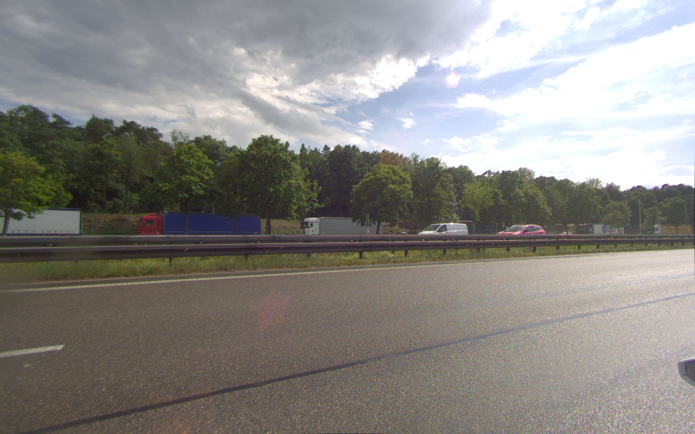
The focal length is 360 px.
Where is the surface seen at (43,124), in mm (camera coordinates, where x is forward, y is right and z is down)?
(62227, -53514, -16023)

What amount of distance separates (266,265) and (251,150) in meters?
28.2

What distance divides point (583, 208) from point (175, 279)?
8336cm

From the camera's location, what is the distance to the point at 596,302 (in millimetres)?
6672

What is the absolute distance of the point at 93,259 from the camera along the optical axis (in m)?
8.36

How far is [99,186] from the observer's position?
6584 cm

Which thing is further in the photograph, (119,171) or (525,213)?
(119,171)

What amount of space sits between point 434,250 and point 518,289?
6.43 m

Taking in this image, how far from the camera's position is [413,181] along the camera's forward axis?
55800mm

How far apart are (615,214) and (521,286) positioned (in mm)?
85351

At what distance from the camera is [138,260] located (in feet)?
32.6

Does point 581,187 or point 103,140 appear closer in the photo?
point 103,140

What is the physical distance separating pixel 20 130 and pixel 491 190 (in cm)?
7950

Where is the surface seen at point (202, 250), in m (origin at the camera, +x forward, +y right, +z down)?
(9.61, -3.97, 0.79)

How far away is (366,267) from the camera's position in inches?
402

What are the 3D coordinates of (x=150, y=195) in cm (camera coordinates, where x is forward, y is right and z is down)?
(3209, -1796, -205)

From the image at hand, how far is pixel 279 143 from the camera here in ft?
126

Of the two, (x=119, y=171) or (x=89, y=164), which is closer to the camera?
(x=89, y=164)

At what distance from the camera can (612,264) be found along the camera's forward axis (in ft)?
41.5

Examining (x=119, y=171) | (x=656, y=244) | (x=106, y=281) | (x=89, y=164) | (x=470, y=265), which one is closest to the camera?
(x=106, y=281)

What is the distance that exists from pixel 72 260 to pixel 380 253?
8.57 metres

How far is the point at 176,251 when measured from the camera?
9271mm

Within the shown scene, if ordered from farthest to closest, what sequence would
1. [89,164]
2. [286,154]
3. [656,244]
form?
[89,164] → [286,154] → [656,244]
